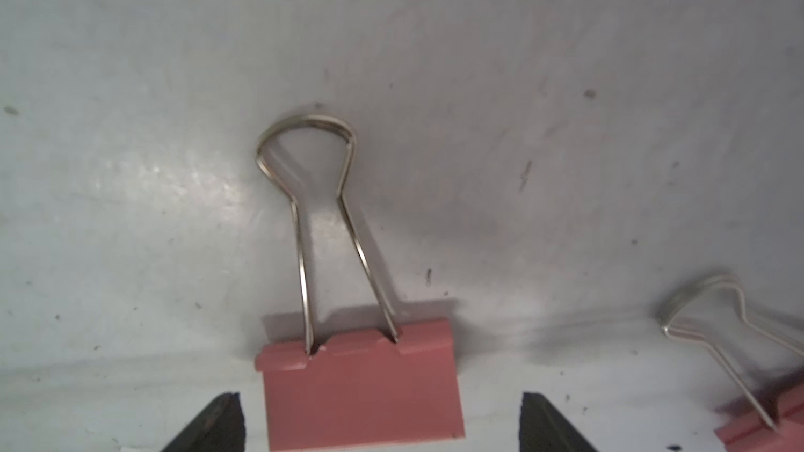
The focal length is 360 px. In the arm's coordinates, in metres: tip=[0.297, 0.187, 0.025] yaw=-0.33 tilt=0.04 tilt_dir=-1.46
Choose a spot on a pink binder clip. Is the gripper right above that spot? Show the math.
Pink binder clip: at (363, 388)
Where the gripper would land: (384, 414)
Offset right in the picture ≈ -0.006 m
Offset up in the picture ≈ 0.008 m
Picture right, in the arm's axes = (cos(yaw), sin(yaw)) = (cos(-0.33), sin(-0.33)) = (0.946, -0.324)
Picture up, in the arm's axes = (-sin(yaw), cos(yaw)) = (0.324, 0.946)
Move = offset right × picture right + offset up × picture up = -0.006 × (0.946, -0.324) + 0.008 × (0.324, 0.946) = (-0.003, 0.010) m
New position = tip + move = (0.297, 0.187) + (-0.003, 0.010) = (0.294, 0.197) m
Distance to move = √((-0.003)² + 0.010²) = 0.010 m
Lined up (within 0.02 m)? 0.010 < 0.02, so yes
